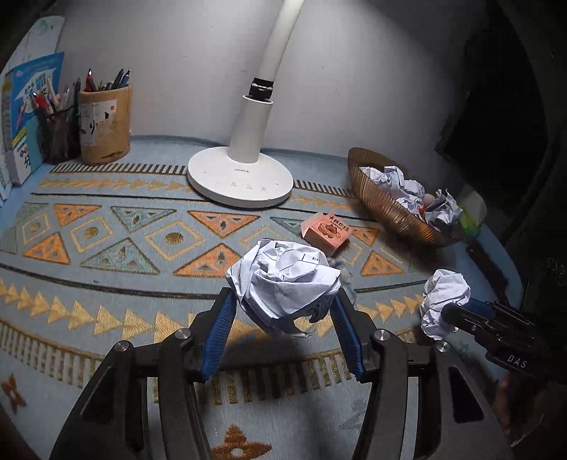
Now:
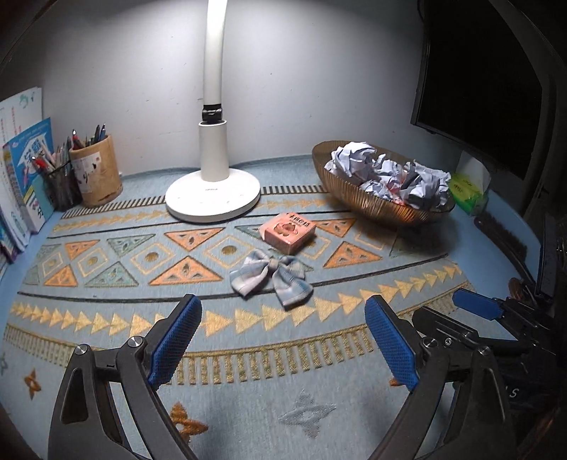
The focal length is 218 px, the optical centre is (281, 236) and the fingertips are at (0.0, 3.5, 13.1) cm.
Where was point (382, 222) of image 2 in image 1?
[405, 238]
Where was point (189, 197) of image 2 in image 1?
[219, 174]
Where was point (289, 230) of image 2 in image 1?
[332, 232]
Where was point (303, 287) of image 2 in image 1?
[351, 293]
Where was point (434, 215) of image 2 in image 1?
[451, 241]
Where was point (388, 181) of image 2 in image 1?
[413, 201]
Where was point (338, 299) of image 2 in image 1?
[375, 307]
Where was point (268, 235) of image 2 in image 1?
[311, 234]
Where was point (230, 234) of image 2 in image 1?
[267, 225]
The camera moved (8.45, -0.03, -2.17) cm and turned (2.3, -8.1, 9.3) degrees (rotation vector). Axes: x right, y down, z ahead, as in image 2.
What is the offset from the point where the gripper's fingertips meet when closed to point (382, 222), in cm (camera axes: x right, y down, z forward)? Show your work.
Same point in image 1: (405, 238)
Lens distortion: too large to triangulate
Depth by eye: about 29.2 cm
Right of the camera: about 14.6 cm
Down from the camera: about -2.0 cm
From the fingertips = (right, down, depth) - fingertips = (14.6, -2.0, 29.2) - (0.0, 3.5, 13.1) = (14.6, -5.5, 16.1) cm
Would closing now pinch that exact spot? no
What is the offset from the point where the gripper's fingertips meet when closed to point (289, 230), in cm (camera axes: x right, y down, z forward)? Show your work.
Same point in image 1: (332, 232)
Lens distortion: small
Corrected for the turn = (332, 232) rotated by (-2.3, 8.1, -9.3) degrees = (365, 230)
Parallax in x = 365 - 289 = 76 px
Pixels from centre = 365 - 281 = 84 px
Depth = (focal length * move right - pixels from centre * move ahead) / parallax = (218 * 8.45 - 84 * (-2.17)) / 76 = (1842.1 - (-182.28)) / 76 = 2024.38 / 76 = 26.6 cm
Right of the camera = (x - centre x) * depth / focal length = (289 - 281) * 26.6 / 218 = 1.0 cm
Down from the camera = (y - centre y) * depth / focal length = (230 - 236) * 26.6 / 218 = -0.7 cm
From the fingertips = (right, down, depth) - fingertips = (1.0, -0.7, 26.6) - (0.0, 3.5, 13.1) = (1.0, -4.2, 13.5) cm
Would closing now pinch that exact spot? no
